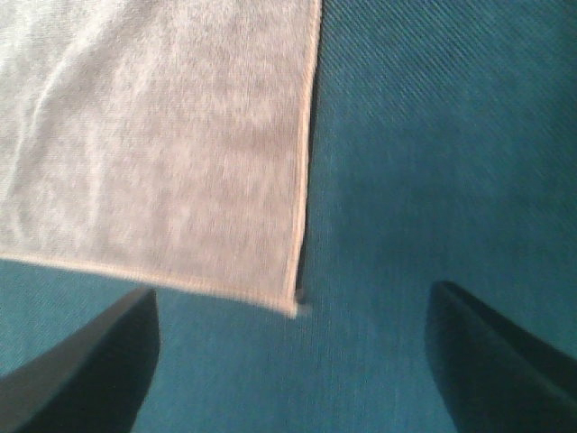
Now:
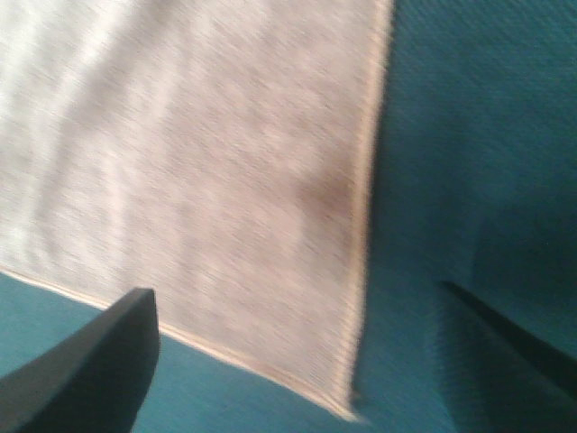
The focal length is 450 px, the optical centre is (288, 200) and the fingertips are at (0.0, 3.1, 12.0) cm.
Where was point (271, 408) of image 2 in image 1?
[231, 323]
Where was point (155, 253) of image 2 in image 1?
[130, 208]
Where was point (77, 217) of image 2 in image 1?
[55, 187]
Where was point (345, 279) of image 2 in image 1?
[293, 203]
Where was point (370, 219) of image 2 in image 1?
[311, 154]
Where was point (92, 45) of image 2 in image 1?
[85, 38]
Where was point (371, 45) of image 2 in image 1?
[312, 28]
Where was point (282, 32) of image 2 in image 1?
[246, 21]
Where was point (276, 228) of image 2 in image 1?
[238, 170]
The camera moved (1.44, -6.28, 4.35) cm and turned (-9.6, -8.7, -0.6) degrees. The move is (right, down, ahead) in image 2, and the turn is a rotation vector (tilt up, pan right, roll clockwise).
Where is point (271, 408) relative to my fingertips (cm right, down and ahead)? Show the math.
Match in image 1: (231, 323)
Lens distortion: small
Corrected for the turn = (231, 323) rotated by (9.6, 8.7, 0.6) degrees = (300, 244)
Shift in y = 244 - 408 = -164 px
Pixels from centre = 244 - 200 = 44 px
Depth = (focal length * move down - pixels from centre * move ahead) / shift = (450 * (-6.28) - 44 * 4.35) / (-164) = (-2826 - 191.4) / (-164) = -3017.4 / (-164) = 18.4 cm
Right of the camera = (x - centre x) * depth / focal length = (271 - 288) * 18.4 / 450 = -0.7 cm
Down from the camera = (y - centre y) * depth / focal length = (408 - 200) * 18.4 / 450 = 8.5 cm
From the fingertips = (right, down, depth) - fingertips = (-0.7, 8.5, 18.4) - (0.0, 3.1, 12.0) = (-0.7, 5.4, 6.4) cm
Between the fingers? no
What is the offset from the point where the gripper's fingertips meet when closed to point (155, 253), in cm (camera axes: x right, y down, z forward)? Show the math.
Match in image 1: (130, 208)
Lens distortion: small
Corrected for the turn = (130, 208) rotated by (9.6, 8.7, 0.6) degrees = (203, 132)
Shift in y = 132 - 253 = -121 px
Pixels from centre = 132 - 200 = -68 px
Depth = (focal length * move down - pixels from centre * move ahead) / shift = (450 * (-6.28) - (-68) * 4.35) / (-121) = (-2826 - (-295.8)) / (-121) = -2530.2 / (-121) = 20.9 cm
Right of the camera = (x - centre x) * depth / focal length = (155 - 288) * 20.9 / 450 = -6.2 cm
Down from the camera = (y - centre y) * depth / focal length = (253 - 200) * 20.9 / 450 = 2.5 cm
From the fingertips = (right, down, depth) - fingertips = (-6.2, 2.5, 20.9) - (0.0, 3.1, 12.0) = (-6.2, -0.6, 8.9) cm
Between the fingers? no
